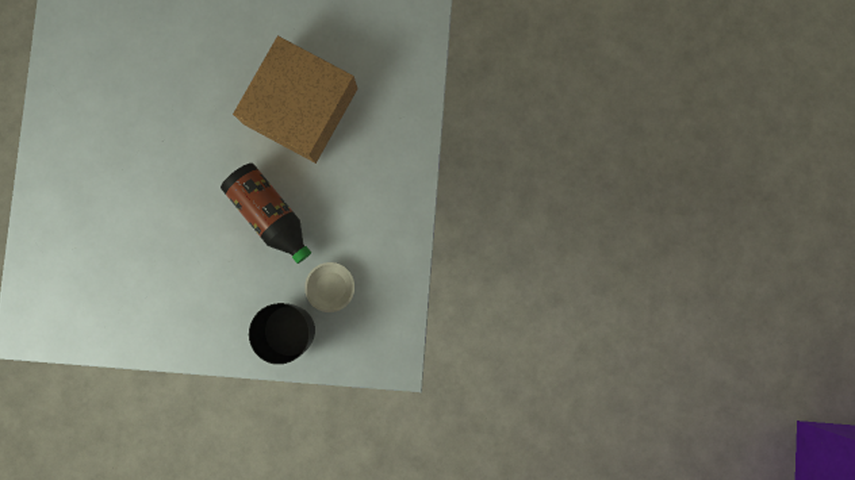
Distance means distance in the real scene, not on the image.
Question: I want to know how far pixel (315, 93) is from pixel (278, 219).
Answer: 21.2 centimeters

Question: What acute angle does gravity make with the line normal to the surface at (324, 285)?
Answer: 2°

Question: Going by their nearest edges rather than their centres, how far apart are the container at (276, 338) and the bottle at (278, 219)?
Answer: 6.6 centimeters

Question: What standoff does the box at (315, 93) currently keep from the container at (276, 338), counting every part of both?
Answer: 23.9 centimeters

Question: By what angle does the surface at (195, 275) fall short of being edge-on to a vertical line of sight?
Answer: 90°

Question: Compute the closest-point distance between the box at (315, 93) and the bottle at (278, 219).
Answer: 5.2 centimeters

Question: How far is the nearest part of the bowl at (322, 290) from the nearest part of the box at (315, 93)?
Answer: 17.1 centimeters

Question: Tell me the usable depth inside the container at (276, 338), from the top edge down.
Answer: 8.9 centimeters

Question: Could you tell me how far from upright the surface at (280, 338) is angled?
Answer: 90°

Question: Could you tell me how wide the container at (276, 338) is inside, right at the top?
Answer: 9.2 centimeters

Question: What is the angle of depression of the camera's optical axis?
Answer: 86°

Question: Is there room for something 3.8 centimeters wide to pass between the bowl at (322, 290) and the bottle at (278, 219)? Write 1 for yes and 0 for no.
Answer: 0

